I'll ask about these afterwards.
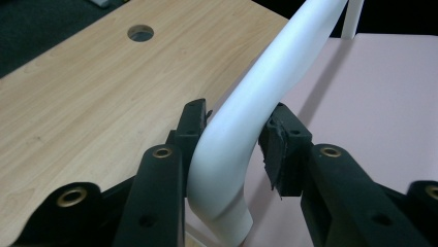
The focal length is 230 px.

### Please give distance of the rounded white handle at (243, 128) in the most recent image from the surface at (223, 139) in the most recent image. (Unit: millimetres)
9

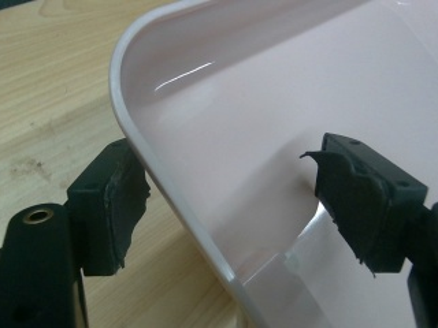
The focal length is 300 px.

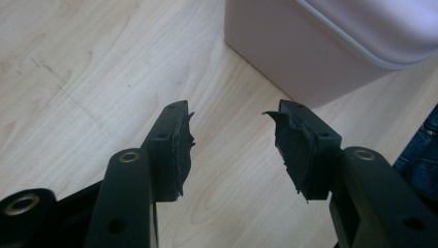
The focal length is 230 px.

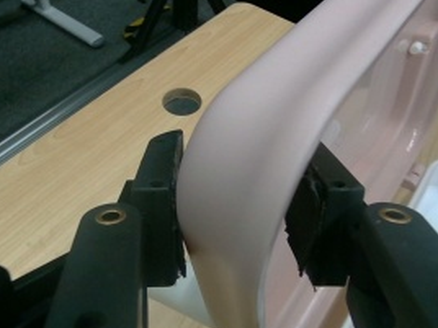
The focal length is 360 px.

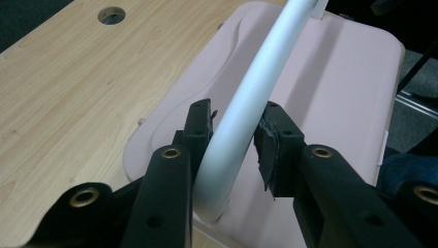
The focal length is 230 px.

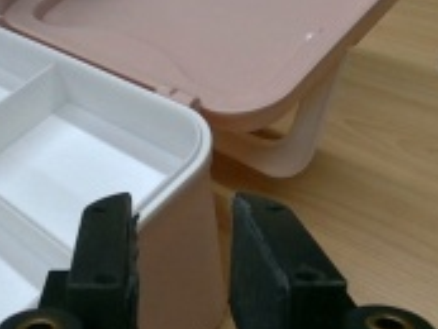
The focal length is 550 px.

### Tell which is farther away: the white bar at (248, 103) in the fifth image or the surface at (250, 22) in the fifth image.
surface at (250, 22) in the fifth image

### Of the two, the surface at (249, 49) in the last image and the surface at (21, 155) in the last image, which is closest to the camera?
surface at (21, 155) in the last image

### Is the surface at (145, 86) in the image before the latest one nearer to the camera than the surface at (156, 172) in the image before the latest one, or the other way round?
surface at (156, 172) in the image before the latest one

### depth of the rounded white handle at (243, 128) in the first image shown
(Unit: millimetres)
89

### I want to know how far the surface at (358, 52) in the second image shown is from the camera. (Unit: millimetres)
168

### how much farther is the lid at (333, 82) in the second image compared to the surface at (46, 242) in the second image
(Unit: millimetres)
98

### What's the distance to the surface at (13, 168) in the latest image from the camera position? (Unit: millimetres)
248

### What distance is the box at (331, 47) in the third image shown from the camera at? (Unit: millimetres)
156

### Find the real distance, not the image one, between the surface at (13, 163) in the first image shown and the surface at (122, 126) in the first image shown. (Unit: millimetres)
141

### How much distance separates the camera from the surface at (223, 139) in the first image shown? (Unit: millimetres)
86

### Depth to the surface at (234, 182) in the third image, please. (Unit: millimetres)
245

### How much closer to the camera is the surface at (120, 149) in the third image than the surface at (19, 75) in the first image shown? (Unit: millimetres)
108

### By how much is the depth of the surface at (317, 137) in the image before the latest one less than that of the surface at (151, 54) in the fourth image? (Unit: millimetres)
1301

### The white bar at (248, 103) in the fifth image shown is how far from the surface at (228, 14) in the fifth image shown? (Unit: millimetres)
402

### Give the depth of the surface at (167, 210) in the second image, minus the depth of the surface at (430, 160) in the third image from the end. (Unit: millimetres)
-221

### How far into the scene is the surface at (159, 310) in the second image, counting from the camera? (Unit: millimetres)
175

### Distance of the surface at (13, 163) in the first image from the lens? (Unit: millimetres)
292

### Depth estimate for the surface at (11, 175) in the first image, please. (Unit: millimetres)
284

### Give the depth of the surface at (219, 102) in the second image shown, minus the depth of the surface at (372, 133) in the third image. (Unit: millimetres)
-127

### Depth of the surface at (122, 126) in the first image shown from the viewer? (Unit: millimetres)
334

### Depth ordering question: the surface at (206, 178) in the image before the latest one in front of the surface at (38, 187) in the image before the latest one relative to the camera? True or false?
True.

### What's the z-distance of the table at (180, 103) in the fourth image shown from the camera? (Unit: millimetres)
457

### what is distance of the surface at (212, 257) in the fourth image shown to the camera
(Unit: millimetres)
82

